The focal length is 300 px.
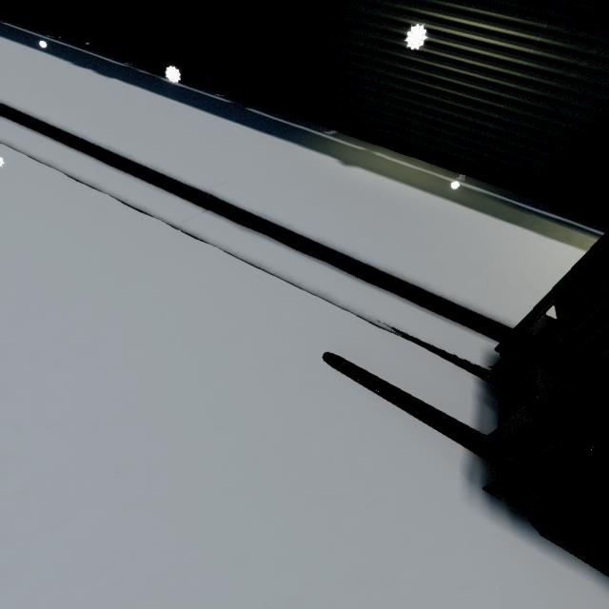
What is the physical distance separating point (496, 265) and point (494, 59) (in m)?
3.77

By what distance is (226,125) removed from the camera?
15.7ft

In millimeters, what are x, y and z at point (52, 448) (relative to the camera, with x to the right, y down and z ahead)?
(-1120, 642, 1355)

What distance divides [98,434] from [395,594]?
147cm

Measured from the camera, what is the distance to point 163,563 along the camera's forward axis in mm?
1154

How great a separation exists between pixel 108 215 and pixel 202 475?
2.49 meters

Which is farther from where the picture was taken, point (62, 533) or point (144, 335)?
point (144, 335)

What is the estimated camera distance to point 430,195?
4246mm

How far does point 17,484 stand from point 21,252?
1713 mm

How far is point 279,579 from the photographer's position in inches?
46.8

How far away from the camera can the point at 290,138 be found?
4.96 m

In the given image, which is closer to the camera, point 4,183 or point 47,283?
point 47,283

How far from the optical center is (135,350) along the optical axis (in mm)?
1796

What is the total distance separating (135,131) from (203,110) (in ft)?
6.17

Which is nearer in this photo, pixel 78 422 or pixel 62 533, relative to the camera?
pixel 62 533

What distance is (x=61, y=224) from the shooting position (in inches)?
101

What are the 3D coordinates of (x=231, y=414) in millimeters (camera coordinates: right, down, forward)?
(-390, 589, 1631)

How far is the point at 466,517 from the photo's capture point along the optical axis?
4.90ft

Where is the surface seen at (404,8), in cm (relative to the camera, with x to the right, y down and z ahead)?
(156, -460, 472)

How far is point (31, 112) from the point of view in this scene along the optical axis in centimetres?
349

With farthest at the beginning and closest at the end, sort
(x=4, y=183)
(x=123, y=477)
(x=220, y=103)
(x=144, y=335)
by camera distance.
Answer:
(x=220, y=103) > (x=4, y=183) > (x=144, y=335) > (x=123, y=477)

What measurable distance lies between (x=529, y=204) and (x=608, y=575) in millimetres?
5129

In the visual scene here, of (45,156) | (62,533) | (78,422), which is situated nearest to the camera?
(62,533)
